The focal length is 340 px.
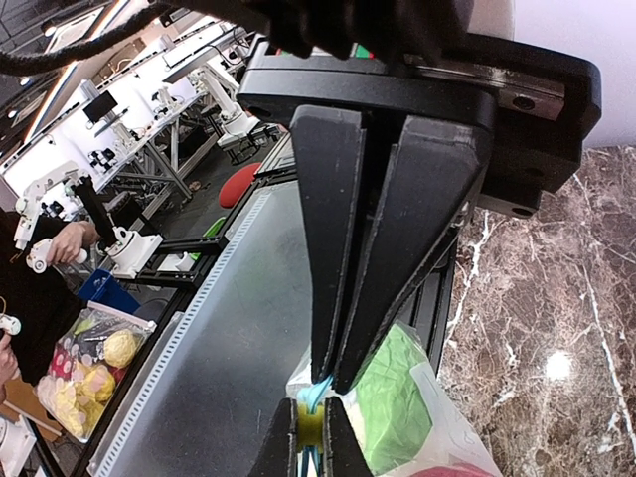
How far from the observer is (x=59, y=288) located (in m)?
0.776

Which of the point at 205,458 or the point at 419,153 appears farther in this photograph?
the point at 205,458

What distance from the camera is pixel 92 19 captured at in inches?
110.37

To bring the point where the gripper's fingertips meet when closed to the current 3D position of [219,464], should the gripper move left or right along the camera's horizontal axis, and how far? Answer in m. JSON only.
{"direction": "left", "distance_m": 0.119}

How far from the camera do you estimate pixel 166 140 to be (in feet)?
11.301

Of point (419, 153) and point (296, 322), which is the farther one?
point (296, 322)

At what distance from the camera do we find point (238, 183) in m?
1.664

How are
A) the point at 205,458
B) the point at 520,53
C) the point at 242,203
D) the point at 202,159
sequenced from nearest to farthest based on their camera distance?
1. the point at 520,53
2. the point at 205,458
3. the point at 242,203
4. the point at 202,159

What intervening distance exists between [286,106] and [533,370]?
36.2cm

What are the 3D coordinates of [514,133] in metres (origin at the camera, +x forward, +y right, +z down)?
(0.075, 0.054, -0.028)

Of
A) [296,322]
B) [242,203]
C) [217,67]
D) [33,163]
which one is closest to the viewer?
[296,322]

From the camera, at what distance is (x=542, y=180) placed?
0.087 metres

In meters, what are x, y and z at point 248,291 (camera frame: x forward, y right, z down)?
(0.608, -0.108, 0.095)

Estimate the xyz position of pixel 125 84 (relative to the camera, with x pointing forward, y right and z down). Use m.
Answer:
(3.212, -2.073, -1.748)

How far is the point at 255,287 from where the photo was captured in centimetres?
60.7

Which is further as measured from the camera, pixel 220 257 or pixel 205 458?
pixel 220 257

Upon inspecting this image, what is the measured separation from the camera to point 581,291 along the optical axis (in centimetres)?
31.3

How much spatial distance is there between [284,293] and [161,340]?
29.1 centimetres

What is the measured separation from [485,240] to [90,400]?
0.778 metres

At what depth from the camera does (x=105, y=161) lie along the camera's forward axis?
3057 mm

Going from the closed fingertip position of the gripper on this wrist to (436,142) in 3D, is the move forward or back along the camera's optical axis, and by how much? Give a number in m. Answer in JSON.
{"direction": "back", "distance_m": 0.027}

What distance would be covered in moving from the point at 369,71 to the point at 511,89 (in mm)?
35

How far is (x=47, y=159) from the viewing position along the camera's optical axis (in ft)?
9.158

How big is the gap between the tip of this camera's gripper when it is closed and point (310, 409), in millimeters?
7

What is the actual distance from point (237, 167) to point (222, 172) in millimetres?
221

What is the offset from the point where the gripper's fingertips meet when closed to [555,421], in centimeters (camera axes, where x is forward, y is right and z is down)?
(14.6, 24.2, 12.7)

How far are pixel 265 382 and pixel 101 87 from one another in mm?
3885
